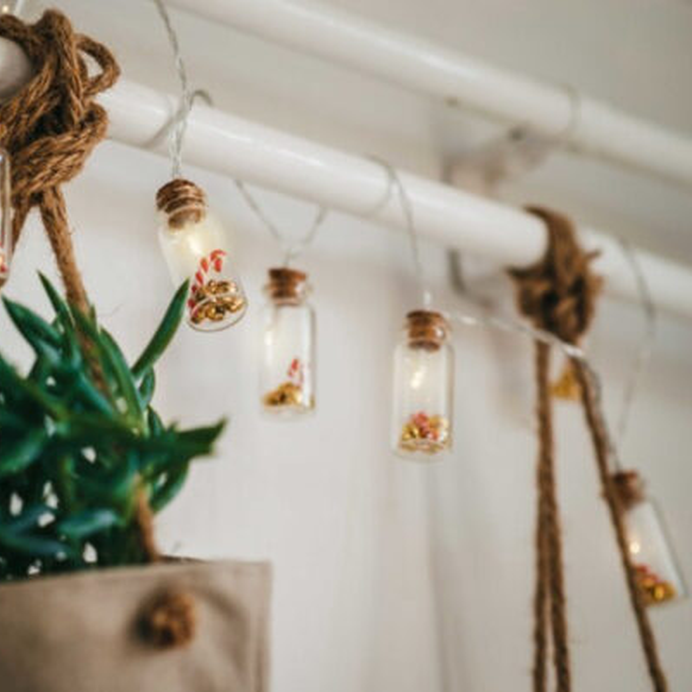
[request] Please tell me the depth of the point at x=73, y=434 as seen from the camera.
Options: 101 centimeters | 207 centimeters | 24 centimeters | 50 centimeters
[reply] 50 centimeters
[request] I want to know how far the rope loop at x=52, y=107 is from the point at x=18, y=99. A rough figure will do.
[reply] 1 centimeter.
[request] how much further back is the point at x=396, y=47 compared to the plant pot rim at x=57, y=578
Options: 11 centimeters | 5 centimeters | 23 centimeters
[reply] 23 centimeters
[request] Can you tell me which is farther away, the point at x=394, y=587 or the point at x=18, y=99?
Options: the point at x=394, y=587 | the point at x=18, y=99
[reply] the point at x=394, y=587
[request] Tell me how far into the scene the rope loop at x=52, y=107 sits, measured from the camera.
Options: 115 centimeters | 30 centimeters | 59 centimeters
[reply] 59 centimeters
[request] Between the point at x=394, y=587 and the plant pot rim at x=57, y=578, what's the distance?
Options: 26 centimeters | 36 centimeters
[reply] 26 centimeters
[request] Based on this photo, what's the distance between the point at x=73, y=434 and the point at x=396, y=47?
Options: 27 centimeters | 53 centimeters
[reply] 27 centimeters
